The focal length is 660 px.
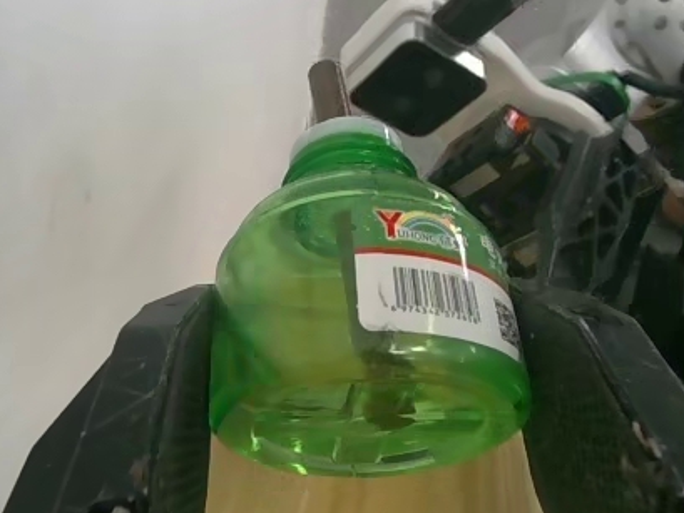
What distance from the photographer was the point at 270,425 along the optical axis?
0.298ft

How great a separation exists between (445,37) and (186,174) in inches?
9.25

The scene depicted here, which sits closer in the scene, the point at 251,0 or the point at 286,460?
the point at 286,460

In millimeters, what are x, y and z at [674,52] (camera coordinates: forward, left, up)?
(292, -145, 89)

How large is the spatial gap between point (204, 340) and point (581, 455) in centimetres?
4.8

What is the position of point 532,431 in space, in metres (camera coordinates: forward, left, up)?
(0.088, -0.025, -0.023)

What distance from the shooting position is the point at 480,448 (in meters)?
0.097

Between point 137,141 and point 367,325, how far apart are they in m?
0.292

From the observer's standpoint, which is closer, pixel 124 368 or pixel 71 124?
pixel 124 368

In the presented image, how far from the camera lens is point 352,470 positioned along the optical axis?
10.5 centimetres

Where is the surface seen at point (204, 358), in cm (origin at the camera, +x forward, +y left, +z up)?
(8.6, 1.8, -1.3)

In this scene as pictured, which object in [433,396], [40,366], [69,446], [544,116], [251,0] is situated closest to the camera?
[69,446]

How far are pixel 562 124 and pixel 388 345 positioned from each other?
0.177 meters

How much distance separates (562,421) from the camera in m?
0.079

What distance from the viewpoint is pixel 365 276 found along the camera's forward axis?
8.3 centimetres

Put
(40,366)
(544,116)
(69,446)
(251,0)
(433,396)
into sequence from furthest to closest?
1. (251,0)
2. (40,366)
3. (544,116)
4. (433,396)
5. (69,446)

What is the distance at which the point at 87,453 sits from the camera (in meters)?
0.062

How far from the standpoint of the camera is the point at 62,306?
12.03 inches

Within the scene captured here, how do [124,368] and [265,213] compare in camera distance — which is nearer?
[124,368]

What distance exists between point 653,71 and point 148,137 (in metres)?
0.252

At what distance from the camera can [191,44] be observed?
1.235ft

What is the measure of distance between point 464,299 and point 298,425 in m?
0.029

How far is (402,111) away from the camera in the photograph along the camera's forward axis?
0.787 feet
